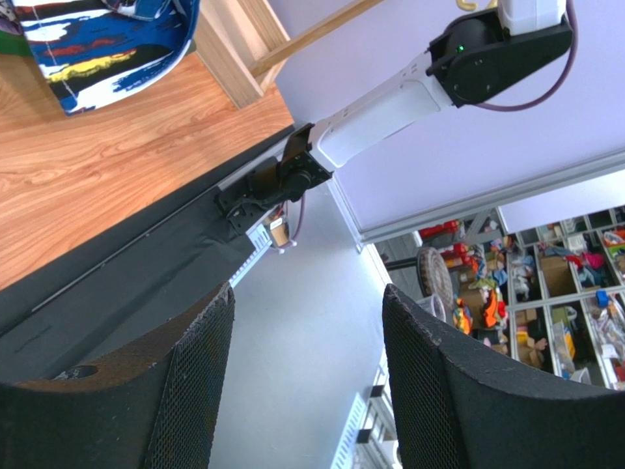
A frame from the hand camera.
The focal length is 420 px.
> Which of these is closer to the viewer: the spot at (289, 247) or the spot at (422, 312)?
the spot at (422, 312)
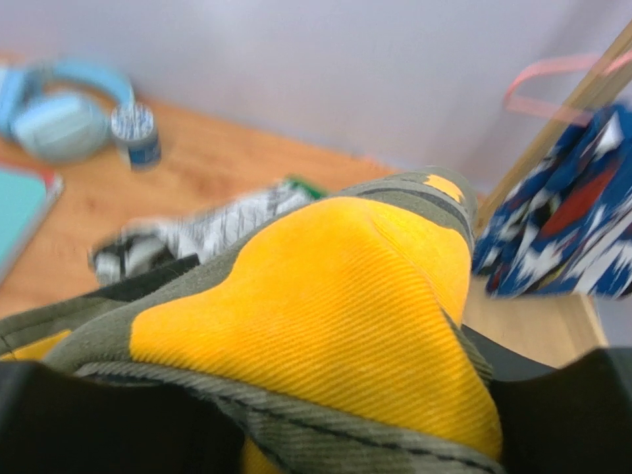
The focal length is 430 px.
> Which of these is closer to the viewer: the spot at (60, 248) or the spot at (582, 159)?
the spot at (582, 159)
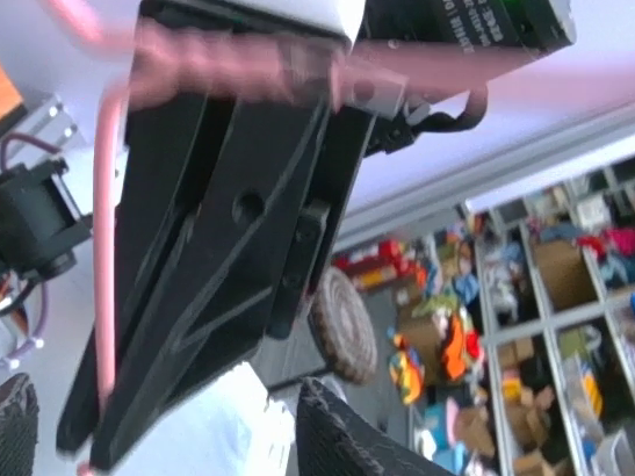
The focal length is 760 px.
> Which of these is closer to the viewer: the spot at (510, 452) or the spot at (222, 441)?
the spot at (222, 441)
